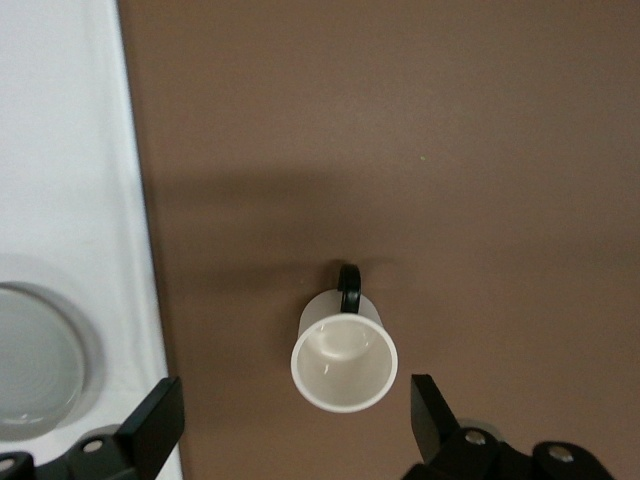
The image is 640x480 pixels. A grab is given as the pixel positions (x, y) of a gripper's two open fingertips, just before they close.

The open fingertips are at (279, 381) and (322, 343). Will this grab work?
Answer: Yes

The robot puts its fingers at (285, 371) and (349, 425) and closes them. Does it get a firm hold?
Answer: No

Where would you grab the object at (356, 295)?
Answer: [[326, 341], [402, 336]]

